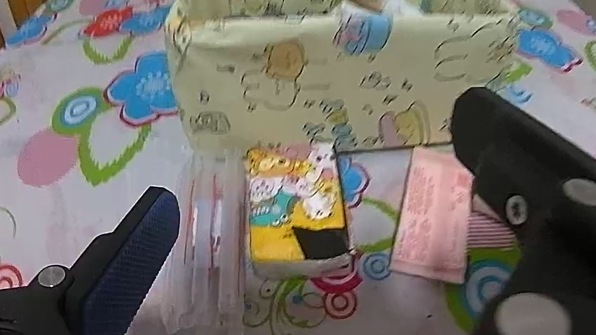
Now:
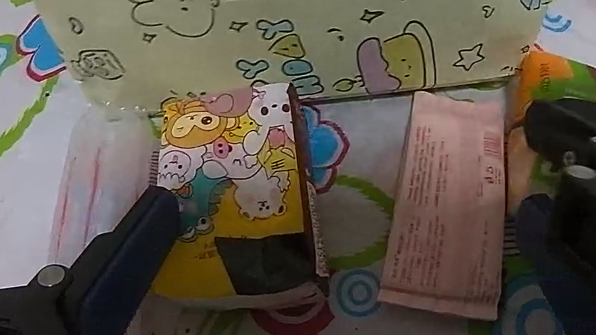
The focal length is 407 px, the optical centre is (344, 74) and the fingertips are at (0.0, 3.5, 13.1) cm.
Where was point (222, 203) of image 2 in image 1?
[295, 208]
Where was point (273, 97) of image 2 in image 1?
[324, 150]
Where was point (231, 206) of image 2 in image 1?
[300, 210]
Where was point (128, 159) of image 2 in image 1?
[234, 182]
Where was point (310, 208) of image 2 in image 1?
[346, 215]
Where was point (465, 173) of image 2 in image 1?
[444, 196]
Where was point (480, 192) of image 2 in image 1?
[453, 208]
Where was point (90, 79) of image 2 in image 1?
[201, 131]
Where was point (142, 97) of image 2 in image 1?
[238, 145]
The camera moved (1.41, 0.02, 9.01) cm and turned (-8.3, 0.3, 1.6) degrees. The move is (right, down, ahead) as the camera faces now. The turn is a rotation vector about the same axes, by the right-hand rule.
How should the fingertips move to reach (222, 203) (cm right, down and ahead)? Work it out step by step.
Match in image 1: (295, 208)
Lens distortion: too large to triangulate
Depth by eye ~ 11.2 cm
Right of the camera ~ -3.6 cm
Down from the camera ~ 3.8 cm
From the fingertips = (right, down, depth) - fingertips = (-3.6, 3.8, 11.2) - (0.0, 3.5, 13.1) = (-3.6, 0.3, -1.9) cm
Between the fingers? maybe
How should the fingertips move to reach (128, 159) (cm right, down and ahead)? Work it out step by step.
Match in image 1: (234, 182)
Lens distortion: too large to triangulate
Depth by eye ~ 11.8 cm
Right of the camera ~ -7.1 cm
Down from the camera ~ 2.8 cm
From the fingertips = (right, down, depth) - fingertips = (-7.1, 2.8, 11.8) - (0.0, 3.5, 13.1) = (-7.1, -0.7, -1.3) cm
Between the fingers? no
